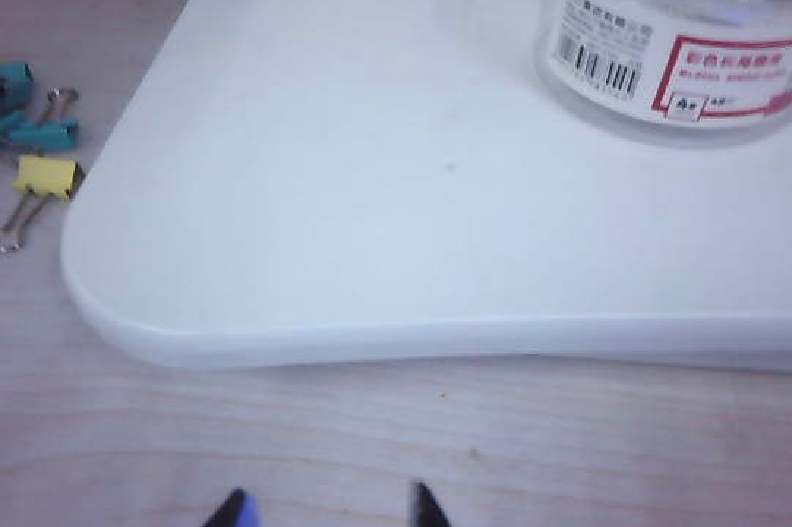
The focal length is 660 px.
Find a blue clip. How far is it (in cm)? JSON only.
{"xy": [10, 95], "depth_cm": 29.5}
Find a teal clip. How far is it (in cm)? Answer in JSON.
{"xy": [46, 135], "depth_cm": 28.3}
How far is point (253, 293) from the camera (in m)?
0.187
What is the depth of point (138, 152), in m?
0.228
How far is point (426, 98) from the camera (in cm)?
24.7
